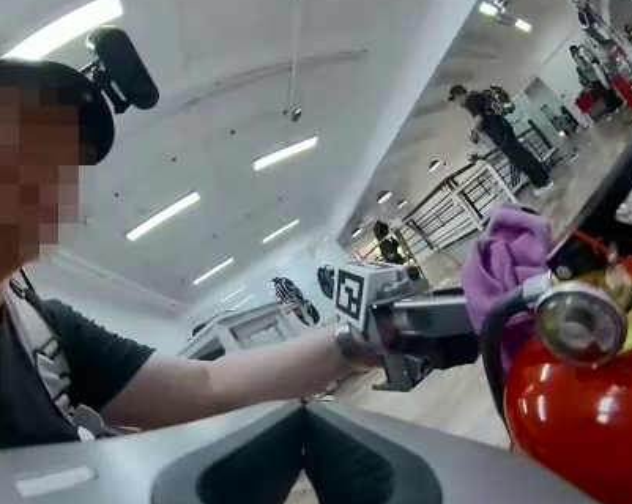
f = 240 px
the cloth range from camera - 0.15 metres
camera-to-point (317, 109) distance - 4.14 metres
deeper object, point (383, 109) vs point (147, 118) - point (383, 109)
